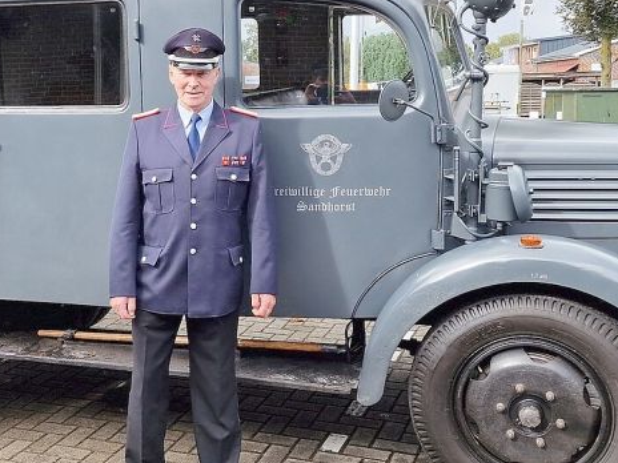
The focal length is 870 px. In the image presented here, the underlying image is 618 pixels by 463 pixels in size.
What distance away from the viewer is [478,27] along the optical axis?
376cm

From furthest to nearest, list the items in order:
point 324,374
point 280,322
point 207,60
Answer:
point 280,322 > point 324,374 > point 207,60

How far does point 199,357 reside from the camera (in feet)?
12.0

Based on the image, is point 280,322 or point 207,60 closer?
point 207,60

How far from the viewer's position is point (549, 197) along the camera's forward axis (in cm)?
400

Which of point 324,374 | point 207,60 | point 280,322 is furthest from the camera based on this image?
point 280,322

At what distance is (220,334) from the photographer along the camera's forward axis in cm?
363

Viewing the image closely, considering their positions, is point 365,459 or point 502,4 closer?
point 502,4

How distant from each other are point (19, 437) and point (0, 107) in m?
1.74

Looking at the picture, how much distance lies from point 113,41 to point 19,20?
1.64 feet

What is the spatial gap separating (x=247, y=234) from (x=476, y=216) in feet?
3.35

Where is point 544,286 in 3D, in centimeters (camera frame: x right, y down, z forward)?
(99, 23, 381)

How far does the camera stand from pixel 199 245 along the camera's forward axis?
350 cm

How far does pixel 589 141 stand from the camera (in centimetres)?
403

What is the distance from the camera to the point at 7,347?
4.39m

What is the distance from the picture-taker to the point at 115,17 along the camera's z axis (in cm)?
395

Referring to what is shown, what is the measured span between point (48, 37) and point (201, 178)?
3.95 ft

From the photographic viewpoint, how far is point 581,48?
55549mm

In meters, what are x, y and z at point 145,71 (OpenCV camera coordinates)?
(-0.74, -0.73, 3.92)

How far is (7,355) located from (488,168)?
2495mm

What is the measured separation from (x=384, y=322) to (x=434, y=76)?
109 cm

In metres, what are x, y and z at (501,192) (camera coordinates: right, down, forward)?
(0.82, -0.17, 3.81)
